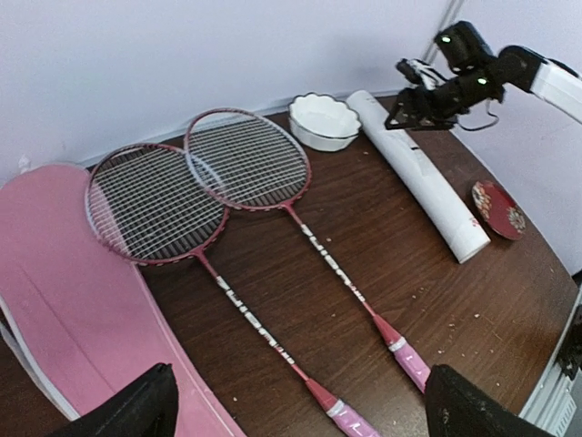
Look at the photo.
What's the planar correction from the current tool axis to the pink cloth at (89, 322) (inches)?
10 in left / 6 in down
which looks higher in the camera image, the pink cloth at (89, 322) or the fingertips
the pink cloth at (89, 322)
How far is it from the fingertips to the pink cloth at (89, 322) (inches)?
about 13 in
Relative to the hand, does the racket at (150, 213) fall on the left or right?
left
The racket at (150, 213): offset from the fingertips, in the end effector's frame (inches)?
8 in left / 2 in down / 12 in forward
